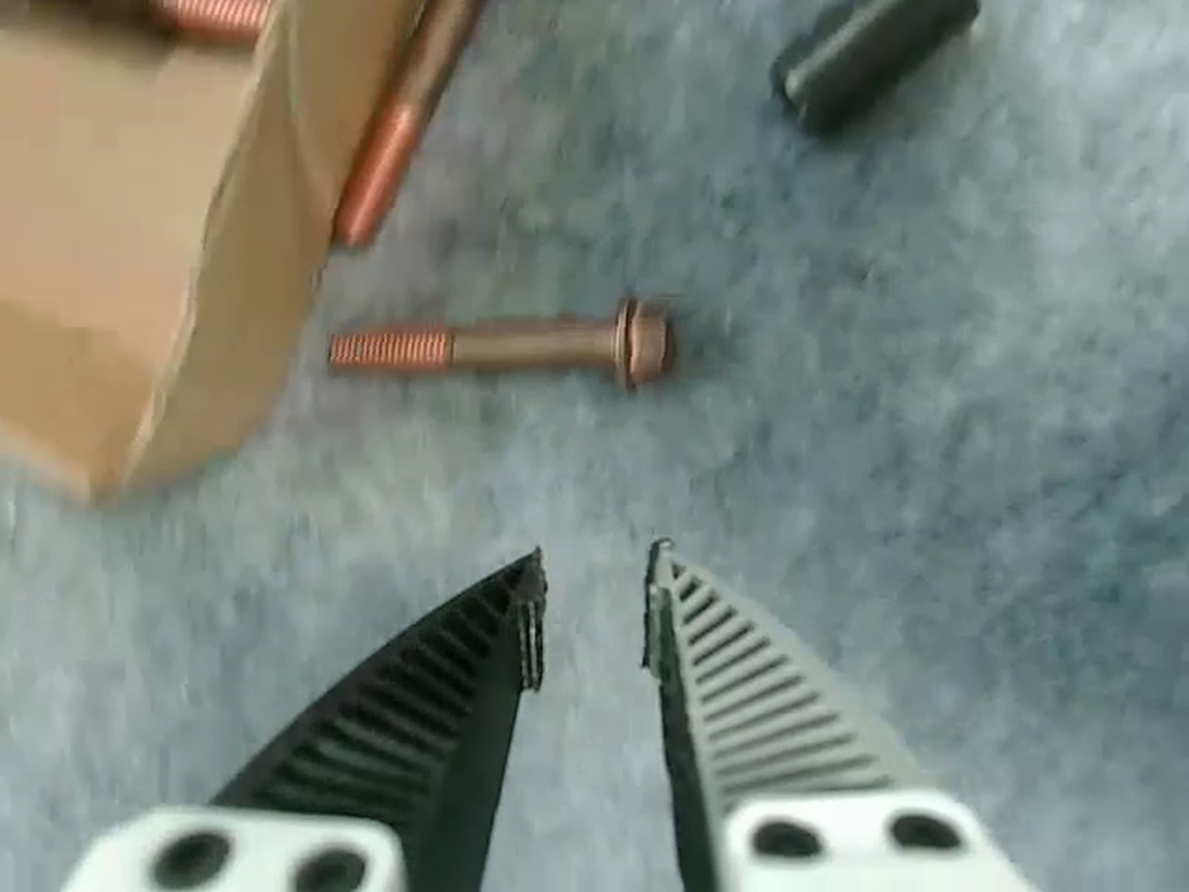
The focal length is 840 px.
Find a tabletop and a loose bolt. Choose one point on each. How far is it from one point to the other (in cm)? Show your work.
Tabletop: pixel (966, 465), depth: about 17.6 cm
Loose bolt: pixel (502, 346), depth: about 18.2 cm
Difference across the image: about 10.1 cm
Depth difference = 18.2 - 17.6 = 0.6 cm
Total distance = sqrt(difference across the image^2 + depth difference^2) = sqrt(10.1^2 + 0.6^2) = 10.1 cm
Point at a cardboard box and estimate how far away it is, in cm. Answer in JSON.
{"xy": [205, 242], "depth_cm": 14.4}
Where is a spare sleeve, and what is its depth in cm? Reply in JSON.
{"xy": [874, 52], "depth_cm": 15.3}
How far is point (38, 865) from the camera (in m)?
0.249
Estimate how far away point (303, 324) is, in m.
0.195
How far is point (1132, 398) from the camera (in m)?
0.168
